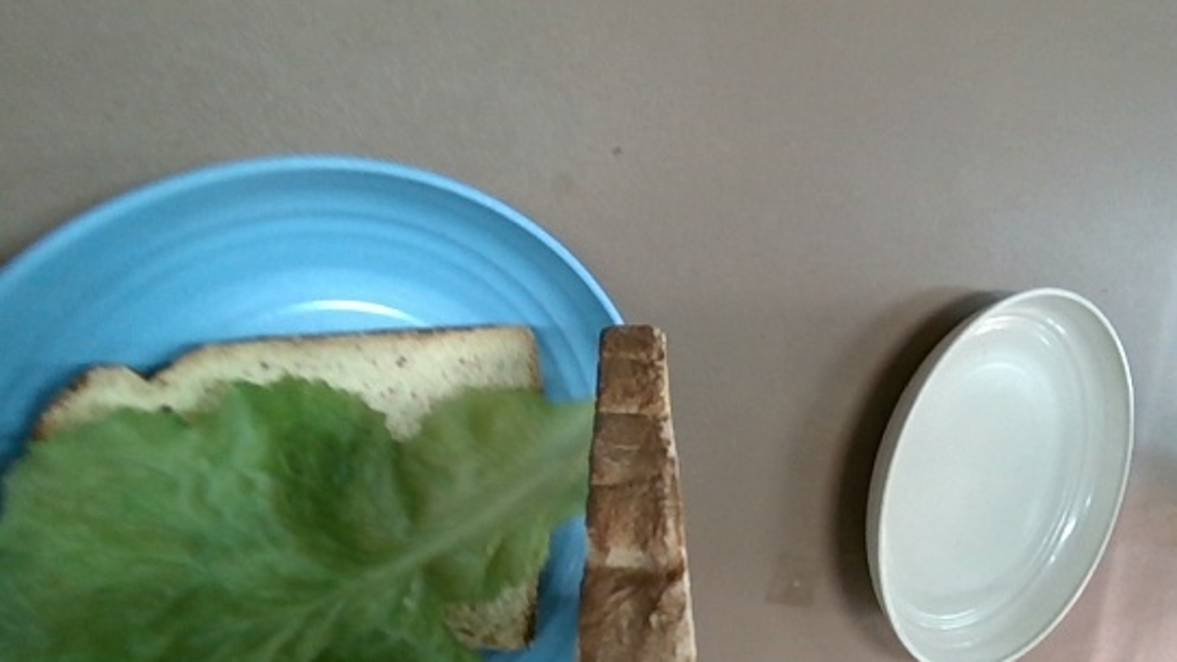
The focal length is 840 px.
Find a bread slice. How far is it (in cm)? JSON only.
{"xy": [637, 645], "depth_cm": 12.3}
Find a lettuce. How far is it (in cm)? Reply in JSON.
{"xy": [232, 574], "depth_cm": 20.9}
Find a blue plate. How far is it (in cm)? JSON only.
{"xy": [267, 245], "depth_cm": 22.5}
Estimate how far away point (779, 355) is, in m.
0.344
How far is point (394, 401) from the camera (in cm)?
24.7
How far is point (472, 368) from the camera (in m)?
0.258
